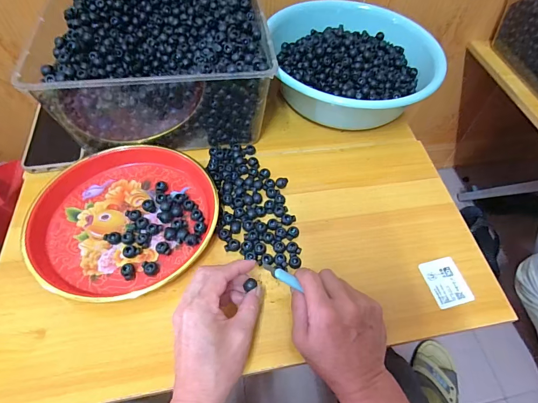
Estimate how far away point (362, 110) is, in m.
0.511
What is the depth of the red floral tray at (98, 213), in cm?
43.0
